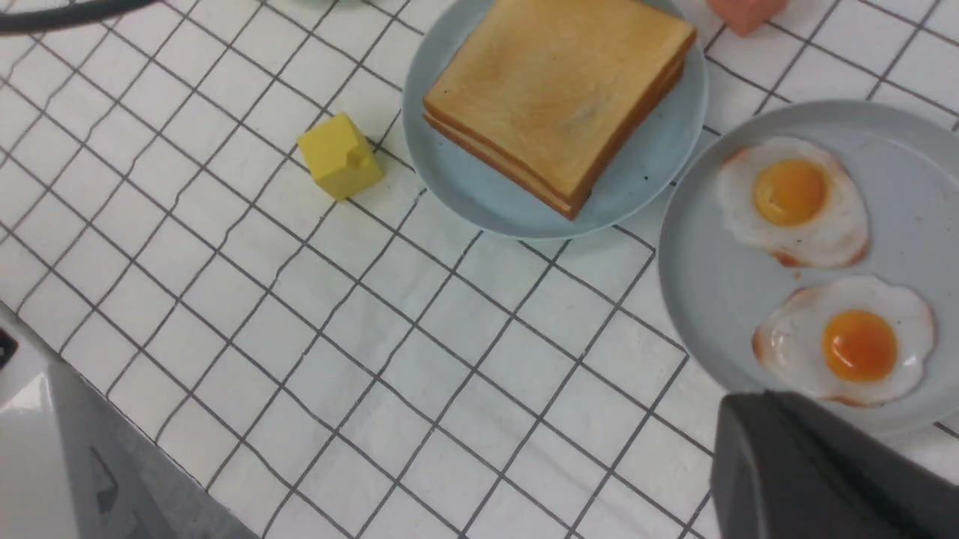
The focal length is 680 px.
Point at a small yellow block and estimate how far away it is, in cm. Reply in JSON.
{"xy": [334, 147], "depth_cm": 41.9}
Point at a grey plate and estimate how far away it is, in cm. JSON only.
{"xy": [481, 195], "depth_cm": 43.0}
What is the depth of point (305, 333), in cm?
43.1
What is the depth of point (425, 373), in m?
0.410
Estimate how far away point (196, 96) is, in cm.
49.0
